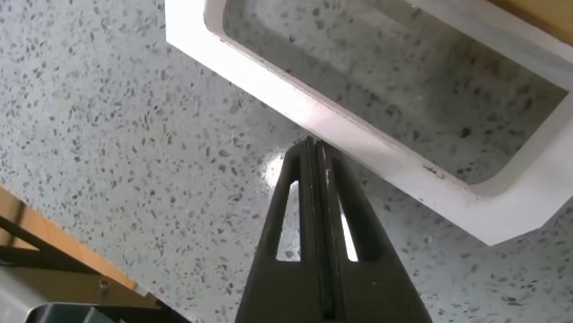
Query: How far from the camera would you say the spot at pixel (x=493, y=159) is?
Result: 0.134 meters
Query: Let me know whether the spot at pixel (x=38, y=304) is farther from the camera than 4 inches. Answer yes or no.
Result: yes
